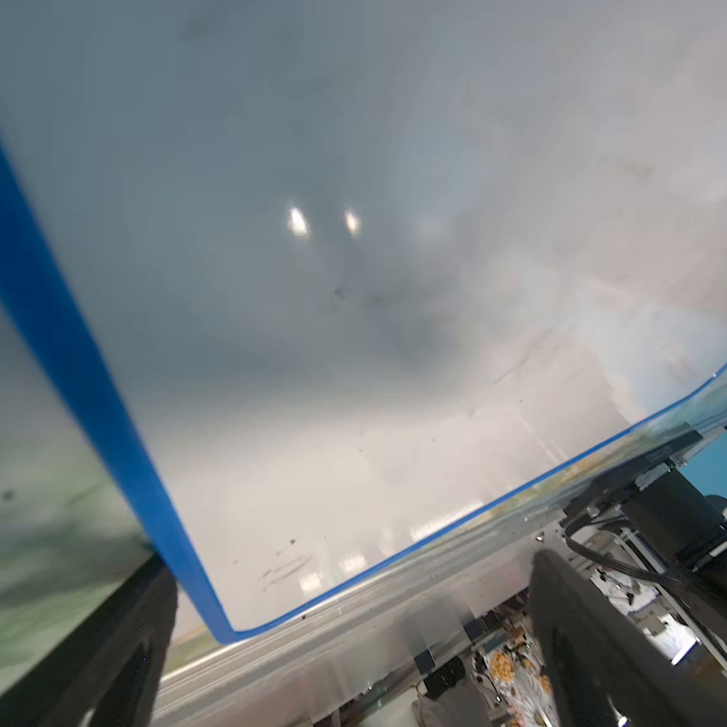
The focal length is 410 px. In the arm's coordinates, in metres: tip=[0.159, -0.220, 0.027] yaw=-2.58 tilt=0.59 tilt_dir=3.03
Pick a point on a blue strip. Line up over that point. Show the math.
Blue strip: at (3, 225)
Going straight down, the gripper lands at: (312, 500)
Gap right in the image ≈ -0.026 m
Gap up in the image ≈ 0.083 m
Image right, in the arm's axes = (cos(yaw), sin(yaw)) = (cos(-2.58), sin(-2.58)) = (-0.846, -0.533)
Image up, in the arm's axes = (-sin(yaw), cos(yaw)) = (0.533, -0.846)
Move = gap right × image right + gap up × image up = -0.026 × (-0.846, -0.533) + 0.083 × (0.533, -0.846) = (0.066, -0.056) m
Target = tip + move = (0.159, -0.220) + (0.066, -0.056) = (0.225, -0.276) m
Distance to move = √(0.066² + (-0.056)²) = 0.087 m
Lined up before moving (within 0.02 m)? 0.087 ≥ 0.02, so no
